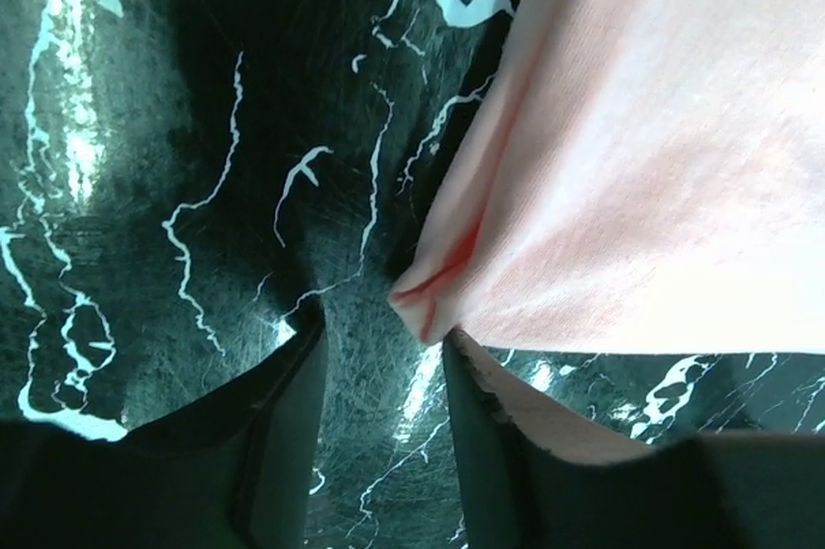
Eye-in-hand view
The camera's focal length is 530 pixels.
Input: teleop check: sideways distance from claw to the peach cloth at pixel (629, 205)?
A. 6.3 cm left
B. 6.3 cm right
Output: B
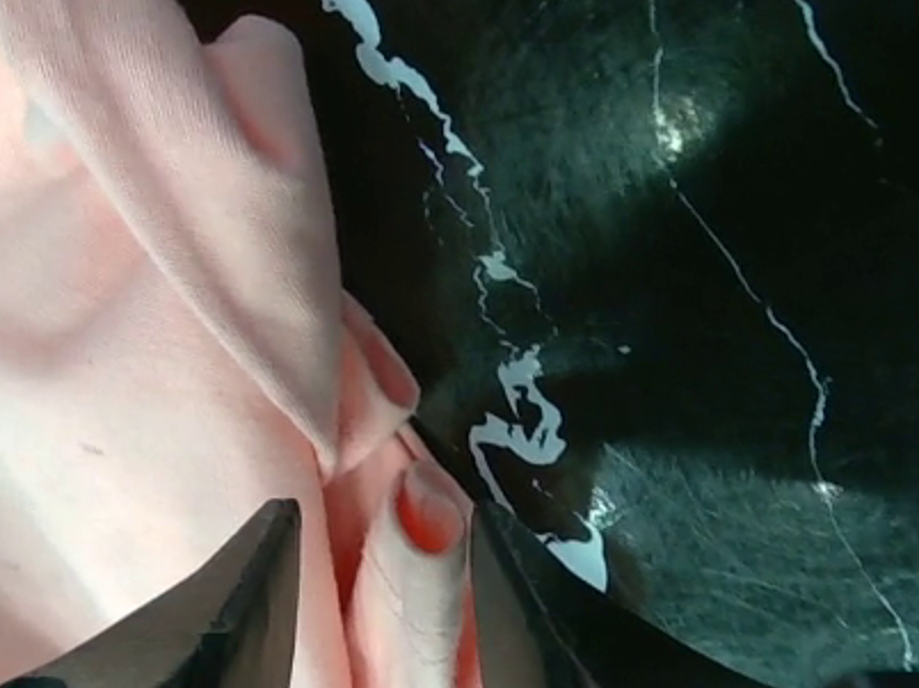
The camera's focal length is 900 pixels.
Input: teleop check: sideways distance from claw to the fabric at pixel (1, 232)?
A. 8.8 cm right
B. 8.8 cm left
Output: B
